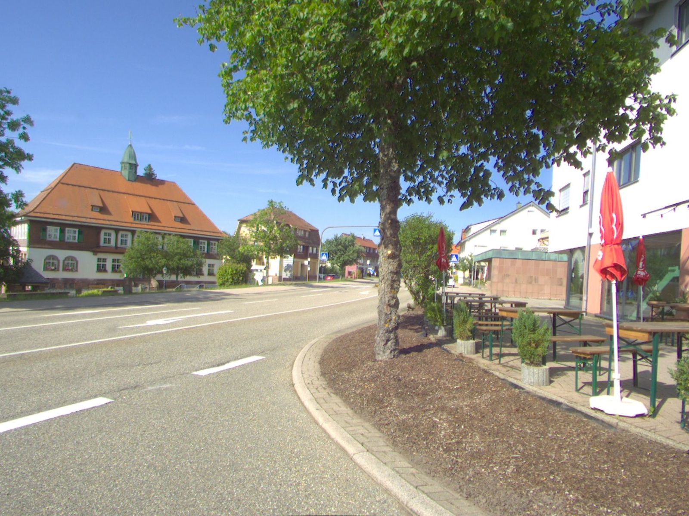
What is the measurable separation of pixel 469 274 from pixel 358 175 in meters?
61.9

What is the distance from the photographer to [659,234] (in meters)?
11.7

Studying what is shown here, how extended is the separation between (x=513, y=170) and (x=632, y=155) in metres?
8.48

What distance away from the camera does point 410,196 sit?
8351 mm

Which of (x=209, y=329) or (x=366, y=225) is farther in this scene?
(x=366, y=225)

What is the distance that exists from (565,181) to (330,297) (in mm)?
12944

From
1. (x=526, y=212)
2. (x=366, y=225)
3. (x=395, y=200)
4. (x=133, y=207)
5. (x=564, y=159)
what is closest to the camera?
(x=395, y=200)

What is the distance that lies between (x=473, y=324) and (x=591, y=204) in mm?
12057

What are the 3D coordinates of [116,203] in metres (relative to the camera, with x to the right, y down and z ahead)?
(-33.15, -7.67, 60.27)

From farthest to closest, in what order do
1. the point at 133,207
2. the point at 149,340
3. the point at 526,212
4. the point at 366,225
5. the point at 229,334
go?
the point at 526,212, the point at 133,207, the point at 366,225, the point at 229,334, the point at 149,340

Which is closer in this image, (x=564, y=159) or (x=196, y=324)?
(x=564, y=159)

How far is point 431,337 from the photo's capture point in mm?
8706

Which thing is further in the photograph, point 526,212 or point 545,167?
point 526,212

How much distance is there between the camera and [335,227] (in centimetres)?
4490

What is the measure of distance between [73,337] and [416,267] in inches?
454

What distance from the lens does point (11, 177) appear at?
16.7 meters

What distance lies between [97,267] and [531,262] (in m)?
53.5

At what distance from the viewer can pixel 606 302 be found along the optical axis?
51.0ft

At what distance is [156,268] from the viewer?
5312cm

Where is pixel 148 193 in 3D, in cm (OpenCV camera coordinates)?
(-3088, -980, 6542)

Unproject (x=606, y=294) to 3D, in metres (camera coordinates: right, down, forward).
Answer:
(9.23, 1.26, 15.38)

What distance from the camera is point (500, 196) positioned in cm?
804

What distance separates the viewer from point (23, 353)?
23.0ft
